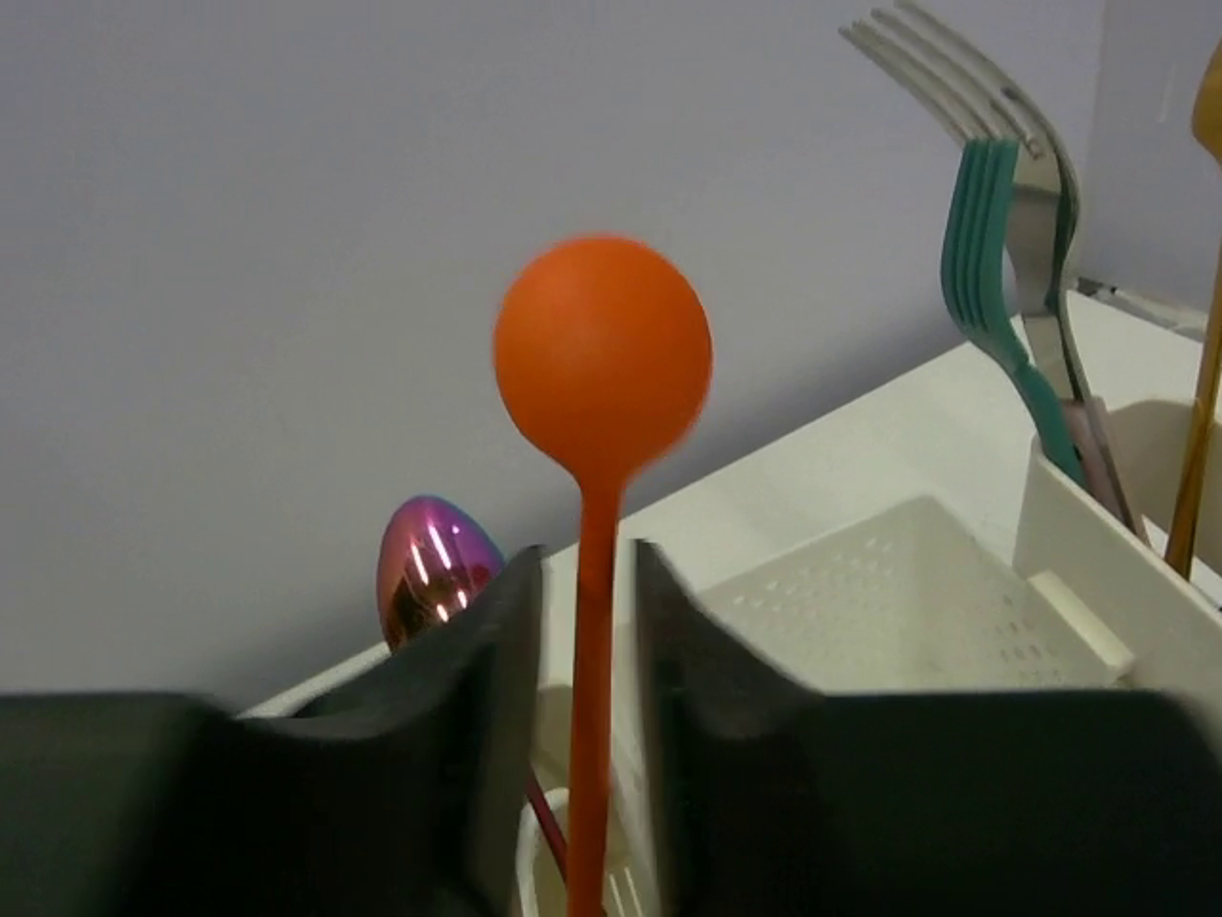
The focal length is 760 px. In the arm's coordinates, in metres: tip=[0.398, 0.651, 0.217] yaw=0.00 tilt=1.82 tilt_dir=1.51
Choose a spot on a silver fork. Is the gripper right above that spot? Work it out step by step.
Silver fork: pixel (1049, 182)
Going straight down, the gripper lands at: (588, 561)
Gap right in the image ~ 0.105 m
Gap up in the image ~ 0.046 m
Image right, in the arm's axes = (cos(yaw), sin(yaw)) = (cos(0.00), sin(0.00)) = (1.000, 0.000)
Image up, in the arm's axes = (-sin(yaw), cos(yaw)) = (0.000, 1.000)
Move = gap right * image right + gap up * image up = 0.105 * (1.000, 0.000) + 0.046 * (0.000, 1.000) = (0.105, 0.046) m
New position = tip + move = (0.398, 0.651) + (0.105, 0.046) = (0.503, 0.697) m
Distance to move = sqrt(0.105**2 + 0.046**2) = 0.115 m
Lined up (within 0.02 m)? 0.115 >= 0.02, so no
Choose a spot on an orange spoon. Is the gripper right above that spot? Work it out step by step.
Orange spoon: pixel (606, 352)
Going straight down, the gripper lands at: (588, 561)
Gap right in the image ~ 0.014 m
Gap up in the image ~ 0.008 m
Image right, in the arm's axes = (cos(yaw), sin(yaw)) = (cos(0.00), sin(0.00)) = (1.000, 0.000)
Image up, in the arm's axes = (-sin(yaw), cos(yaw)) = (0.000, 1.000)
Move = gap right * image right + gap up * image up = 0.014 * (1.000, 0.000) + 0.008 * (0.000, 1.000) = (0.014, 0.008) m
New position = tip + move = (0.398, 0.651) + (0.014, 0.008) = (0.412, 0.659) m
Distance to move = sqrt(0.014**2 + 0.008**2) = 0.016 m
Lined up (within 0.02 m)? 0.016 < 0.02, so yes
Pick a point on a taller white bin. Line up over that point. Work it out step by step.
Taller white bin: pixel (1117, 575)
Going straight down, the gripper lands at: (588, 561)
Gap right in the image ~ 0.110 m
Gap up in the image ~ 0.011 m
Image right, in the arm's axes = (cos(yaw), sin(yaw)) = (cos(0.00), sin(0.00)) = (1.000, 0.000)
Image up, in the arm's axes = (-sin(yaw), cos(yaw)) = (0.000, 1.000)
Move = gap right * image right + gap up * image up = 0.110 * (1.000, 0.000) + 0.011 * (0.000, 1.000) = (0.110, 0.011) m
New position = tip + move = (0.398, 0.651) + (0.110, 0.011) = (0.508, 0.662) m
Distance to move = sqrt(0.110**2 + 0.011**2) = 0.111 m
Lined up before the move (within 0.02 m)? 0.111 >= 0.02, so no
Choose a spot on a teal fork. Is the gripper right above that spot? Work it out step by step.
Teal fork: pixel (978, 251)
Going straight down, the gripper lands at: (588, 561)
Gap right in the image ~ 0.090 m
Gap up in the image ~ 0.042 m
Image right, in the arm's axes = (cos(yaw), sin(yaw)) = (cos(0.00), sin(0.00)) = (1.000, 0.000)
Image up, in the arm's axes = (-sin(yaw), cos(yaw)) = (0.000, 1.000)
Move = gap right * image right + gap up * image up = 0.090 * (1.000, 0.000) + 0.042 * (0.000, 1.000) = (0.090, 0.042) m
New position = tip + move = (0.398, 0.651) + (0.090, 0.042) = (0.488, 0.693) m
Distance to move = sqrt(0.090**2 + 0.042**2) = 0.099 m
Lined up (within 0.02 m)? 0.099 >= 0.02, so no
